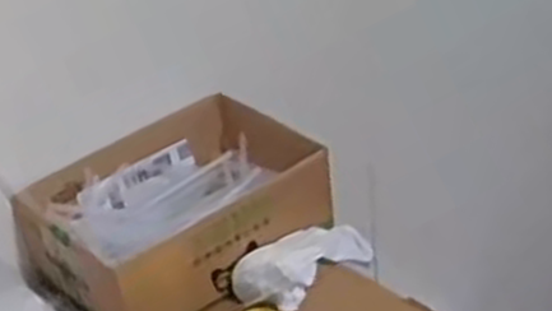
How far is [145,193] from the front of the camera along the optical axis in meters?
0.759

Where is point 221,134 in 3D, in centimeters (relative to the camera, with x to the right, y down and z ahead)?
(-4.3, -1.7, 79.0)

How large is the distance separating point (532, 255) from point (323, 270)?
83.0 centimetres

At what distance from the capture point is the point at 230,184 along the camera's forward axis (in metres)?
0.750

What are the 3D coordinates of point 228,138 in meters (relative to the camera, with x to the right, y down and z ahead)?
(-0.037, -0.014, 0.791)

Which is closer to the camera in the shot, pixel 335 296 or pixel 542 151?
pixel 335 296

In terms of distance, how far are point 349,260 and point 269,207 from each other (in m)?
0.080

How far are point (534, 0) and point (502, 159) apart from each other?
0.236 m

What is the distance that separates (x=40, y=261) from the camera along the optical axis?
0.711m

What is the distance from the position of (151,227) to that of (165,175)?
2.29 inches

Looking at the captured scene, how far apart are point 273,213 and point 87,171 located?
0.465 feet

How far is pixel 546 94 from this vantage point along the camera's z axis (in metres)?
1.378

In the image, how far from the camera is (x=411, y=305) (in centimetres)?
66.6

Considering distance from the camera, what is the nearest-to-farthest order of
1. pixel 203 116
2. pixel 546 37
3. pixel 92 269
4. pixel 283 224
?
pixel 92 269
pixel 283 224
pixel 203 116
pixel 546 37

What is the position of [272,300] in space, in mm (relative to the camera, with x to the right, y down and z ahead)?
(-3, 97, 671)

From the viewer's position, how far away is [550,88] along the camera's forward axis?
1.373m

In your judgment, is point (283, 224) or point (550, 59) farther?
point (550, 59)

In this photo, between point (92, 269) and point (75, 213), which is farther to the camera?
point (75, 213)

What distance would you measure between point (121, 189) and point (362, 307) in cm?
20.4

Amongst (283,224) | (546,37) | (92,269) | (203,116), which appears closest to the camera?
(92,269)

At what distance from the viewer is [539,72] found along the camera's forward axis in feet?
4.486

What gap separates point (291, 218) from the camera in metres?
0.705

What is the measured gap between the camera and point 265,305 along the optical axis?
0.672 metres
